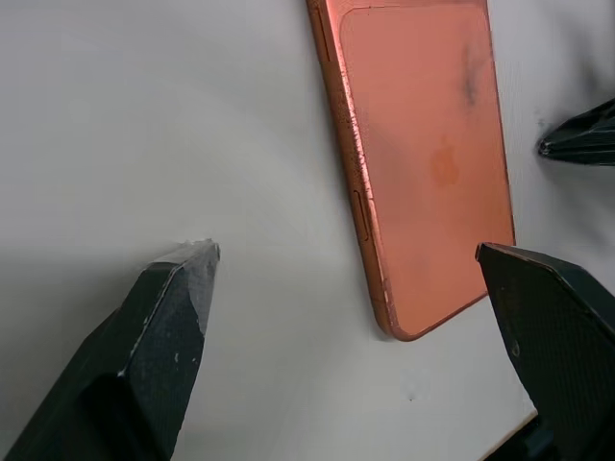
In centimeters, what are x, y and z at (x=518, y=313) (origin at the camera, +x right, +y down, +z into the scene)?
(4.6, 1.8, 8.2)

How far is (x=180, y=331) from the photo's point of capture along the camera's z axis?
0.07 meters

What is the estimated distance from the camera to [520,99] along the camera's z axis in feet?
0.49

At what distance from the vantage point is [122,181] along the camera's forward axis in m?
0.09

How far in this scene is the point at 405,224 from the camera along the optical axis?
4.90 inches

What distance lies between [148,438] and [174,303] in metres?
0.02

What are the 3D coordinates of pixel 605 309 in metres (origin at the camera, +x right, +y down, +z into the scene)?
(0.049, 0.013, 0.062)

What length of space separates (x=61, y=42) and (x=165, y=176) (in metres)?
0.04

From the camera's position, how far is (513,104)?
0.15 meters

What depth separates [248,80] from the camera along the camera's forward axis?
10.1cm

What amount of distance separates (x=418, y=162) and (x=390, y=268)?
36 mm

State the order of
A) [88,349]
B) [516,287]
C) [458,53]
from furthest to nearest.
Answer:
[458,53], [516,287], [88,349]

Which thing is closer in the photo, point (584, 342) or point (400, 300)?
point (584, 342)

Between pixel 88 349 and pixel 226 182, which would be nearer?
pixel 88 349

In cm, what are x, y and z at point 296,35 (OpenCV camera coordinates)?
(-0.3, -5.5, 10.4)

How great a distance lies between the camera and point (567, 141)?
0.530ft

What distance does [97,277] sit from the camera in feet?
0.30

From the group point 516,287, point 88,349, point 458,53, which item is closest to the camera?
point 88,349

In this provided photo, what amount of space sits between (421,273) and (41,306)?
110mm

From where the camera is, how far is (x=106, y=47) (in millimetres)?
85

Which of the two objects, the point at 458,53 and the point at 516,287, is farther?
the point at 458,53

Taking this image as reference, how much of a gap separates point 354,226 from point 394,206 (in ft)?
0.05

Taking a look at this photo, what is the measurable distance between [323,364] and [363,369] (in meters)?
0.02
